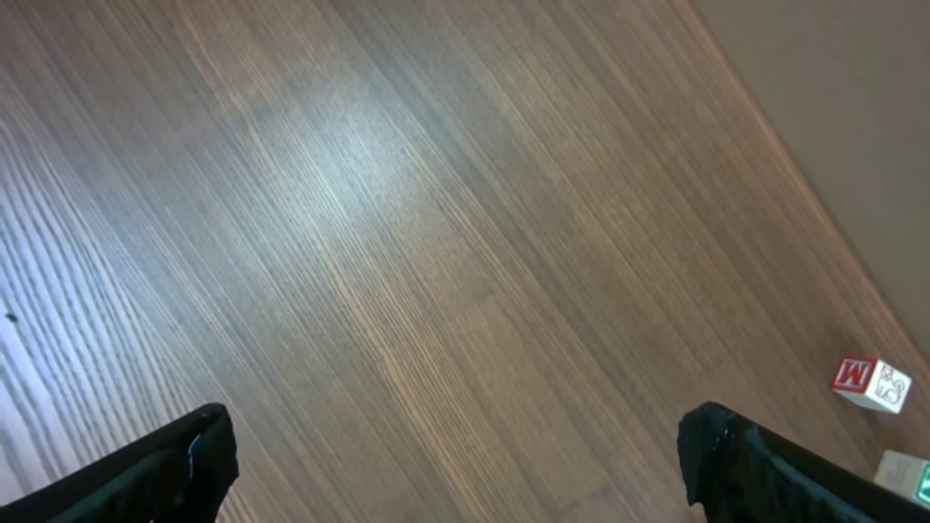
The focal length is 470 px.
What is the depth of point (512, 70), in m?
0.380
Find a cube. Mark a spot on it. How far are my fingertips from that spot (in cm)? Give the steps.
Where the fingertips would meet: at (462, 429), depth ≈ 9.5 cm
Cube: at (869, 382), depth ≈ 34.8 cm
Forward = object depth - fingertip depth = 34.8 - 9.5 = 25.3 cm
Right of the fingertips ≈ 30.1 cm
Down from the fingertips ≈ 5.6 cm
Straight-line distance = sqrt(forward^2 + right^2 + down^2) = sqrt(25.3^2 + 30.1^2 + 5.6^2) = 39.7 cm
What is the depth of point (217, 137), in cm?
34.5
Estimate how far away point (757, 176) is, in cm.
39.3
